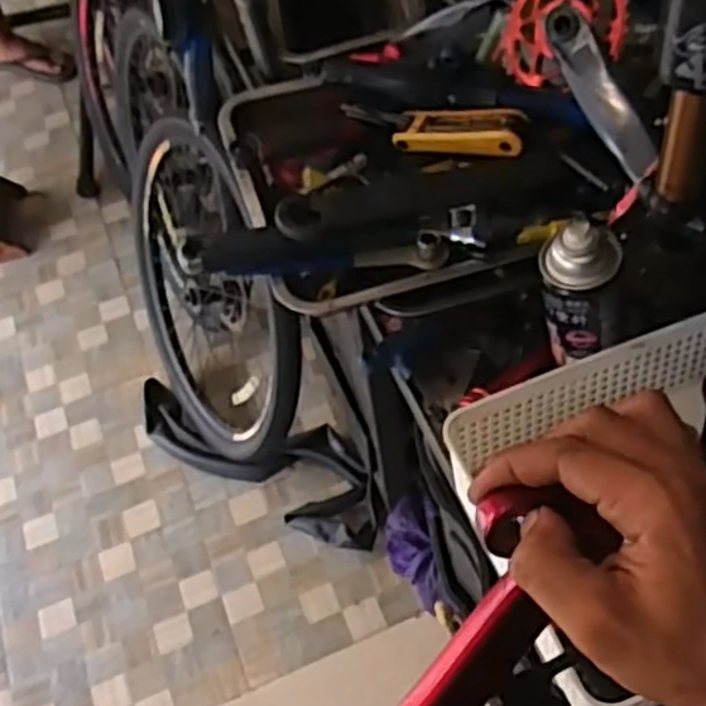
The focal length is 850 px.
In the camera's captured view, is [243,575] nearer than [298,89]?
No

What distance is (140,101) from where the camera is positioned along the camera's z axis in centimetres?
208.1

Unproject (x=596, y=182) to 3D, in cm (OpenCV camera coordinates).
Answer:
(23.3, -16.0, 80.2)

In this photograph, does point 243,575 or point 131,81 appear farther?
point 131,81

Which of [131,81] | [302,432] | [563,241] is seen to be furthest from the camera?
[131,81]

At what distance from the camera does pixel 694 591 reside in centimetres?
27.8

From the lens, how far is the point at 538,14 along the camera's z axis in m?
0.824

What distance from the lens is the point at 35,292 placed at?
7.442 ft

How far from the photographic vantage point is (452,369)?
79.2 cm

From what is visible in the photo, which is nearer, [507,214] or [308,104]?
[507,214]

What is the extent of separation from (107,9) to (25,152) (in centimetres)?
61.5

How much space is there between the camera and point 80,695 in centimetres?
159.4

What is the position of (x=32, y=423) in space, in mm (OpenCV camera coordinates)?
(-700, 168, 2015)

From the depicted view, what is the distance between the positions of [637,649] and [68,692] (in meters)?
1.549

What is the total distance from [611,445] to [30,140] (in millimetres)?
2689

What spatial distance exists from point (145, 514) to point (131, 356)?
435 mm

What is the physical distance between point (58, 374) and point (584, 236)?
1.706m

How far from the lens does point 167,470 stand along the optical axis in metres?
1.862

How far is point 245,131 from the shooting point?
2.855 ft

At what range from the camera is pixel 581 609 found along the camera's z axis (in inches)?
11.34

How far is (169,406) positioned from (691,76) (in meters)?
1.627

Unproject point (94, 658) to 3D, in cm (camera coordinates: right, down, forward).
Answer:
(-47.5, 57.4, 161.7)

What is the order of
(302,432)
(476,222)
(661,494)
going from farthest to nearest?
(302,432) → (476,222) → (661,494)
